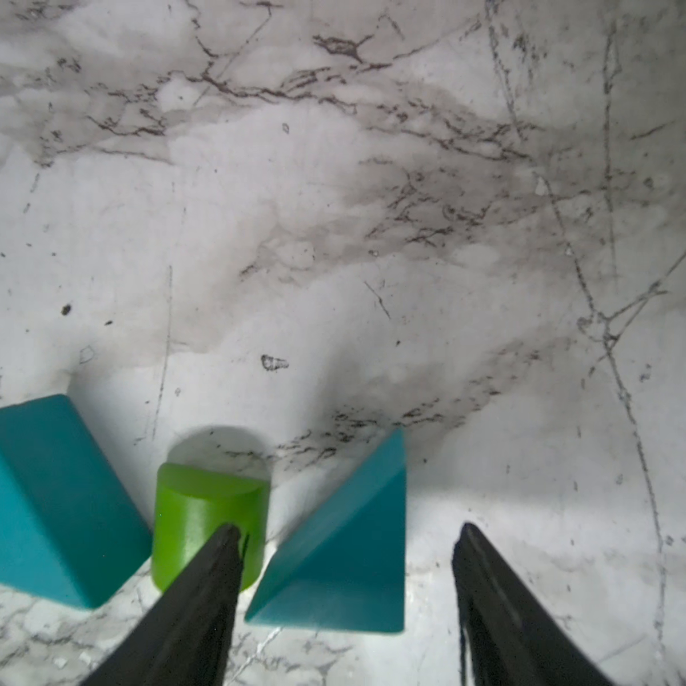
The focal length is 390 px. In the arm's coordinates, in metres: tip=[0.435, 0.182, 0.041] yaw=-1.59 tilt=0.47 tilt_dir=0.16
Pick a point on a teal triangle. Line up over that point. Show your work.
Teal triangle: pixel (344, 553)
Going straight down, the gripper lands at: (354, 555)
Error right in the image: about -0.002 m
Error up in the image: about 0.002 m
Image right, in the arm's axes = (cos(yaw), sin(yaw)) = (cos(-1.59), sin(-1.59)) = (-0.019, -1.000)
Image up, in the arm's axes = (-sin(yaw), cos(yaw)) = (1.000, -0.019)
Move = error right * image right + error up * image up = -0.002 * (-0.019, -1.000) + 0.002 * (1.000, -0.019) = (0.002, 0.002) m
Target = tip + move = (0.435, 0.182) + (0.002, 0.002) = (0.437, 0.184) m
Length of the move = sqrt(0.002^2 + 0.002^2) = 0.003 m
Lined up before the move (within 0.02 m)? 0.003 < 0.02, so yes
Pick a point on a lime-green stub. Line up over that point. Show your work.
Lime-green stub: pixel (201, 515)
Going straight down, the gripper lands at: (354, 555)
Error right in the image: about -0.044 m
Error up in the image: about 0.003 m
Image right, in the arm's axes = (cos(yaw), sin(yaw)) = (cos(-1.59), sin(-1.59)) = (-0.019, -1.000)
Image up, in the arm's axes = (-sin(yaw), cos(yaw)) = (1.000, -0.019)
Move = error right * image right + error up * image up = -0.044 * (-0.019, -1.000) + 0.003 * (1.000, -0.019) = (0.004, 0.044) m
Target = tip + move = (0.435, 0.182) + (0.004, 0.044) = (0.439, 0.226) m
Length of the move = sqrt(0.004^2 + 0.044^2) = 0.044 m
Lined up before the move (within 0.02 m)? 0.044 >= 0.02, so no
